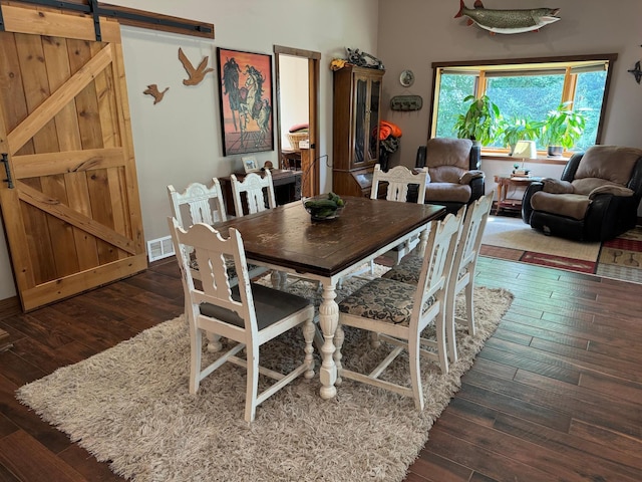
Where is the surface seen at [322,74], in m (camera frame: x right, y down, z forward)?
(0.02, -2.21, 5.92)

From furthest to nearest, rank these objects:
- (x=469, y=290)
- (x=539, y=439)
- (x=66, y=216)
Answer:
1. (x=66, y=216)
2. (x=469, y=290)
3. (x=539, y=439)

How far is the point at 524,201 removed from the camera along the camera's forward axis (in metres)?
5.44

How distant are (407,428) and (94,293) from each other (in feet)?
8.73

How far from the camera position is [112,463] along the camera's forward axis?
5.91ft

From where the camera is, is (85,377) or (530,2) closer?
(85,377)

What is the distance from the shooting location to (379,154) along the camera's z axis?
6902mm

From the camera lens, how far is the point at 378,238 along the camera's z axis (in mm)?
2326

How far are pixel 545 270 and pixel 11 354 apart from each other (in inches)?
161

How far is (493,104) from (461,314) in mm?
4471

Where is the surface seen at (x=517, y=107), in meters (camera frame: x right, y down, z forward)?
(2.86, -1.94, 6.48)

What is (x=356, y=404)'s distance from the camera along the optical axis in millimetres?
2143

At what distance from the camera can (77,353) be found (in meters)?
2.62

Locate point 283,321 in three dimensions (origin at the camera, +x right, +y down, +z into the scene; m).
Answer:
(-0.18, 0.38, 2.08)

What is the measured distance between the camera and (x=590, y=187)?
5141 mm

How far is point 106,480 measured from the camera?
5.70 feet

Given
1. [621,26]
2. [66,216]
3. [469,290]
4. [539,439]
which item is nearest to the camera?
[539,439]

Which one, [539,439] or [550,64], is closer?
[539,439]

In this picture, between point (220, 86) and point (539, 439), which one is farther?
point (220, 86)

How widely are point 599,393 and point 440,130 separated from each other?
5355 millimetres

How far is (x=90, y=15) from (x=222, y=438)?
10.3 ft

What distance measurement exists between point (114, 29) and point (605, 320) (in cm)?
413

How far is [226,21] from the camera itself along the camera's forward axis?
4469 mm
